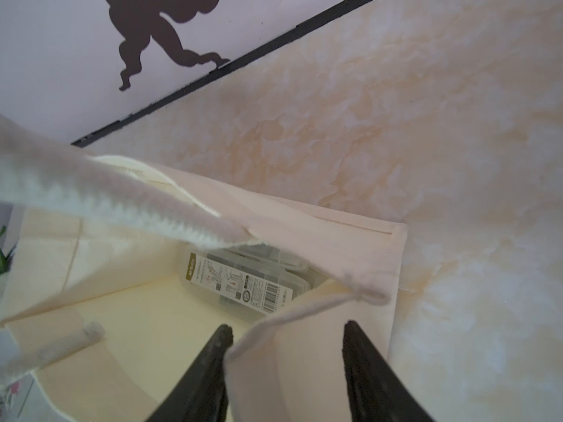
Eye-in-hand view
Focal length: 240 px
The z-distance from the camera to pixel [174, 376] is 15 cm.
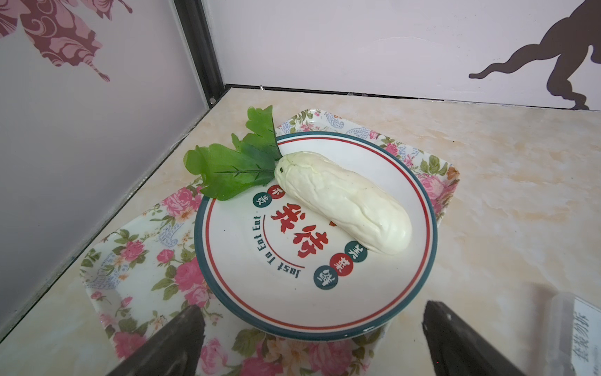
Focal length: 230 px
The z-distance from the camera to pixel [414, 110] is 35 cm.
